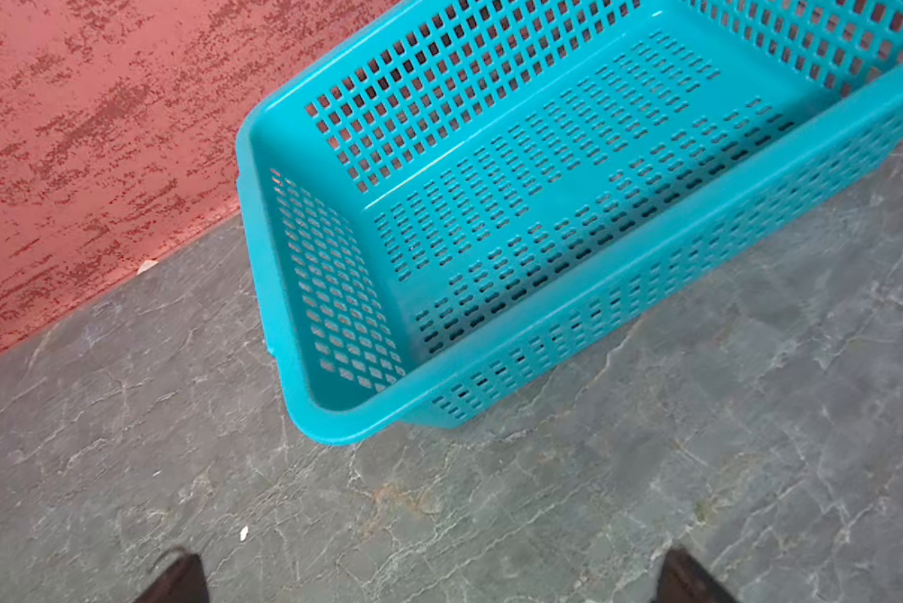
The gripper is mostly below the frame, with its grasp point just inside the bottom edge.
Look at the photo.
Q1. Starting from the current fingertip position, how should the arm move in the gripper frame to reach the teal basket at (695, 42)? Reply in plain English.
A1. 192 mm right, 54 mm up and 361 mm forward in the hand's frame.

